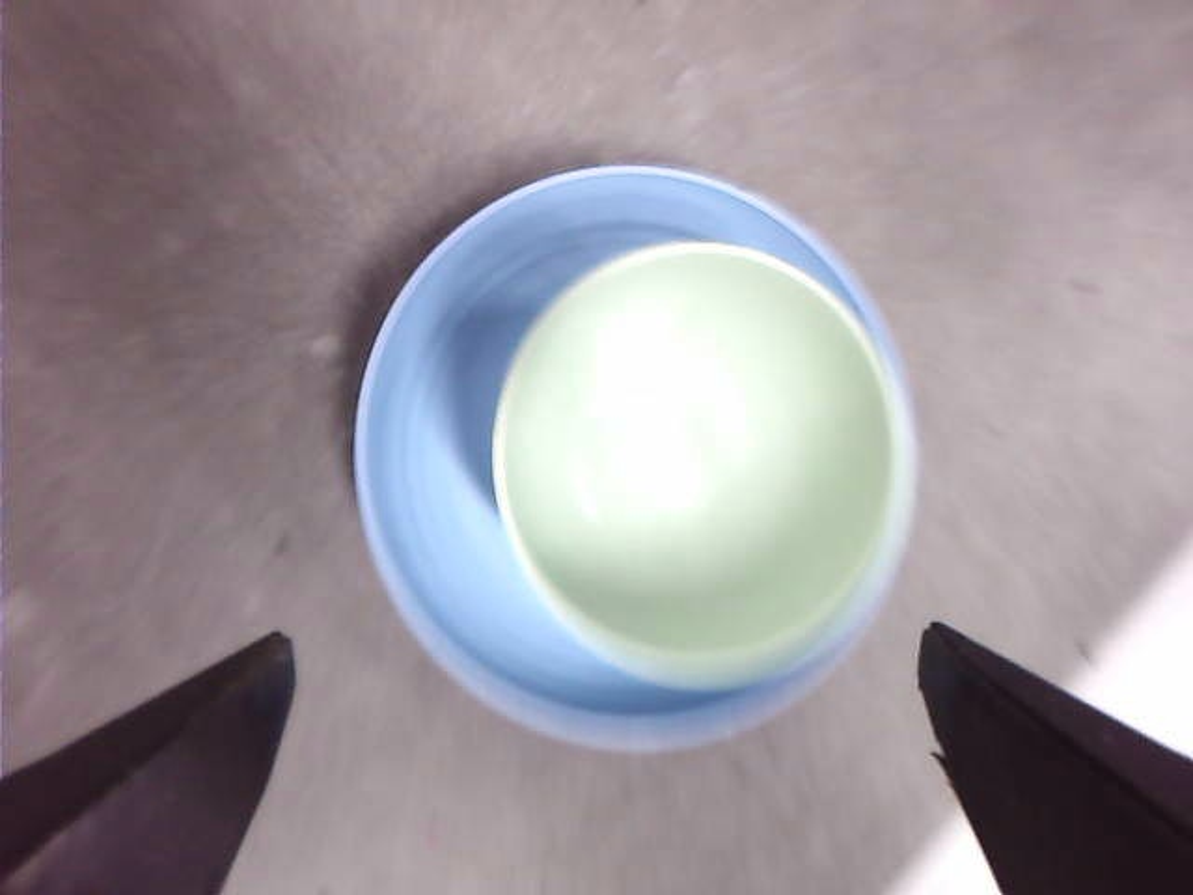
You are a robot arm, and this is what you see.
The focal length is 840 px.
The green bowl measures 13cm across.
